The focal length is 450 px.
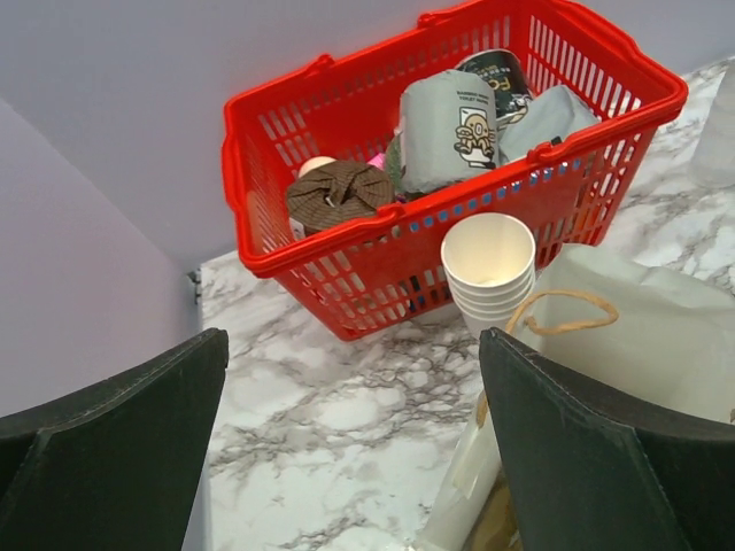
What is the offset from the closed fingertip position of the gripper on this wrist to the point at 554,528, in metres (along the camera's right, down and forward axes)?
(0.044, 0.032, -0.059)

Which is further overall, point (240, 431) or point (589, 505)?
point (240, 431)

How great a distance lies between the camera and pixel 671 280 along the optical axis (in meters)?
0.28

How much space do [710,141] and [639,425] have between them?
0.68 m

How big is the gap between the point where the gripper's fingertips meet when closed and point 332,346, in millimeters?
490

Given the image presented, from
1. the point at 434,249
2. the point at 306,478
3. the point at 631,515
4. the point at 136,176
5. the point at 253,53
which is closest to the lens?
the point at 631,515

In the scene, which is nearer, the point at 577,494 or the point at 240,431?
the point at 577,494

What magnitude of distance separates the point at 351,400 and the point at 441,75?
1.302 ft

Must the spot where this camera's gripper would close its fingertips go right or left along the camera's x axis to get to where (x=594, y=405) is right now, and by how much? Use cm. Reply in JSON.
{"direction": "right", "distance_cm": 4.7}

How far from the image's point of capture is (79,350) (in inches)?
19.31

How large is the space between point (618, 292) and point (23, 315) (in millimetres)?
529

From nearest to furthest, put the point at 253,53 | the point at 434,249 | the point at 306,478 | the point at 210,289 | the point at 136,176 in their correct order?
1. the point at 434,249
2. the point at 306,478
3. the point at 253,53
4. the point at 136,176
5. the point at 210,289

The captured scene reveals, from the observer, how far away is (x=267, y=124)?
636 millimetres

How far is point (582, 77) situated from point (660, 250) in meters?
0.24

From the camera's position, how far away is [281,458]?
558 millimetres

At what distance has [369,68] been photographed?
61.7 cm

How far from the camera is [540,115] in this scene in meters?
0.50

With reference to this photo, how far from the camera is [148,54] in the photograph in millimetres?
543

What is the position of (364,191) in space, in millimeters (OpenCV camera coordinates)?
(-6, -93, 464)

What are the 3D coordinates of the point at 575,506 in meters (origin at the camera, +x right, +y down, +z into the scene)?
(0.037, 0.041, 0.080)

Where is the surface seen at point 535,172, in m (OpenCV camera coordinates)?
(0.166, -0.109, 0.451)

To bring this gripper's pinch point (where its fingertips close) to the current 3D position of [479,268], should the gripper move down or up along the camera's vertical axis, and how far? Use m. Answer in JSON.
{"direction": "up", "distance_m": 0.032}

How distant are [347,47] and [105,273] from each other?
1.447 ft

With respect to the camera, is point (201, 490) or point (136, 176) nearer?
point (201, 490)

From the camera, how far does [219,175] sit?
69.1 cm

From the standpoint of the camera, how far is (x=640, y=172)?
26.10 inches

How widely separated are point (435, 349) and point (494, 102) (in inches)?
12.05
